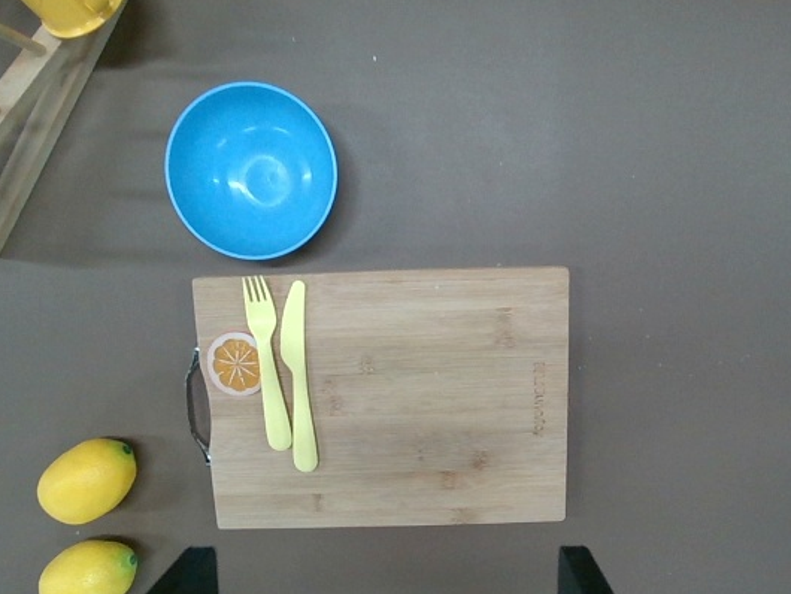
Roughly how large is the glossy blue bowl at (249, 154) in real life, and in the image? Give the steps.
Real span ≈ 13.5 cm
Edge pixels: (250, 82), (250, 258)
Span in the image = 258 − 82 = 176 px
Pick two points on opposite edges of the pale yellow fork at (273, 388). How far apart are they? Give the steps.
Real span ≈ 15.6 cm
Edge pixels: (255, 277), (283, 449)
Span in the image = √((283 − 255)² + (449 − 277)²) = 174 px
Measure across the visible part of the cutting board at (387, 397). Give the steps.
Real span ≈ 32.2 cm
Edge pixels: (210, 401), (566, 394)
Span in the image = √((566 − 210)² + (401 − 394)²) = 356 px
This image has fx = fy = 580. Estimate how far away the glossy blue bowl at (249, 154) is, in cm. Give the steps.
Distance from the camera = focal length × real span ÷ span in the image = 580 × 13.5 ÷ 176 = 44.5 cm
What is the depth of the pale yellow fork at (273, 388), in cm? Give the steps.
Distance from the camera = focal length × real span ÷ span in the image = 580 × 15.6 ÷ 174 = 52.0 cm
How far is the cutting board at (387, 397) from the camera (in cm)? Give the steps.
Distance from the camera = focal length × real span ÷ span in the image = 580 × 32.2 ÷ 356 = 52.5 cm
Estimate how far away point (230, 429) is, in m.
0.528
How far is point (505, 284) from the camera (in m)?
0.505
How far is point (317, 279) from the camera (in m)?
0.503
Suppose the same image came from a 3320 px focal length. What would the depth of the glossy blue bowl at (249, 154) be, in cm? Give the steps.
Distance from the camera = focal length × real span ÷ span in the image = 3320 × 13.5 ÷ 176 = 254.7 cm
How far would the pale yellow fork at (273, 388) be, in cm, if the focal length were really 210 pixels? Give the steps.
Distance from the camera = focal length × real span ÷ span in the image = 210 × 15.6 ÷ 174 = 18.8 cm
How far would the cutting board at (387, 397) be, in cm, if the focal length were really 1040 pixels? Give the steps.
Distance from the camera = focal length × real span ÷ span in the image = 1040 × 32.2 ÷ 356 = 94.1 cm
